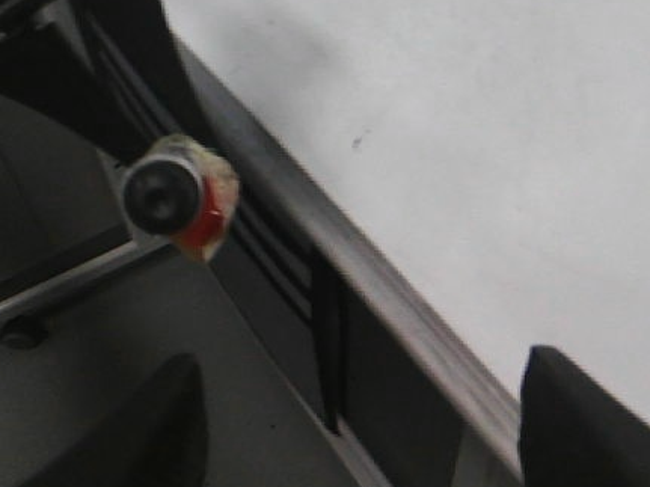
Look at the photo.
Q1. What's the z-distance of the point at (415, 208) from the camera? Reply in plain English.
A1. About 11.8 inches from the camera.

Q2. The point at (502, 166) — depth? Reply in plain English.
A2. I'd estimate 10.8 inches.

Q3. For this image, determine the depth of the point at (481, 184). Reply in plain English.
A3. 11.0 inches, roughly.

Q4. Where along the depth axis is the point at (643, 353), counting from the camera? Reply in plain English.
A4. About 9.4 inches from the camera.

Q5. In the actual world, the point at (643, 353) is how far from the point at (499, 400)? Reply in plain English.
A5. They're about 2.1 inches apart.

Q6. What is the distance between the camera and the point at (270, 436)? Reply in plain English.
A6. It's about 44.9 inches away.

Q7. Work out whether the point at (147, 225) or the point at (499, 400) is the more distant one. Reply in plain English.
A7. The point at (499, 400) sits farther back.

